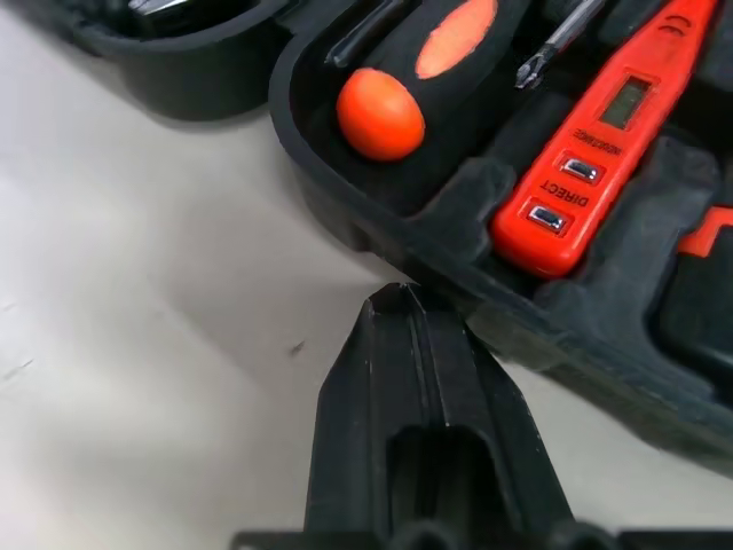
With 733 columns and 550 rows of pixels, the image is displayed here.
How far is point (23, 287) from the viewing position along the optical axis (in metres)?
0.100

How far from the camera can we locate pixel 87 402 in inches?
3.59

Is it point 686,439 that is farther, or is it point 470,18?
point 470,18

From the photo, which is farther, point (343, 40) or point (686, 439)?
point (343, 40)

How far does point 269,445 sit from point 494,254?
2.30 inches

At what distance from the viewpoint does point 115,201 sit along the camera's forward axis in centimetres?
10.8

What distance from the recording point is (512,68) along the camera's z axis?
11.3cm

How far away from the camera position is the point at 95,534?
0.268 feet

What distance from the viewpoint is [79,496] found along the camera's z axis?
8.4 cm

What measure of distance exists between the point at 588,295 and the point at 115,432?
0.094 m

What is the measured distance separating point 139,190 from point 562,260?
97 millimetres

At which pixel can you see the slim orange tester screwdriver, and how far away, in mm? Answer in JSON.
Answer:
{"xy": [596, 150], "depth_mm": 93}

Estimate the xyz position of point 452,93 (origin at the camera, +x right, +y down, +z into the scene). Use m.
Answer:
(0.020, -0.042, 0.103)

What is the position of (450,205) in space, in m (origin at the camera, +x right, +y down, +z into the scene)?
(0.016, -0.014, 0.088)

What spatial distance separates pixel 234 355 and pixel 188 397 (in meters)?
0.012

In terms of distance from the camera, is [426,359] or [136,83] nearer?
[426,359]

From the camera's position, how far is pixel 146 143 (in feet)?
0.378

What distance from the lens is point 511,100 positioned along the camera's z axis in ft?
0.360
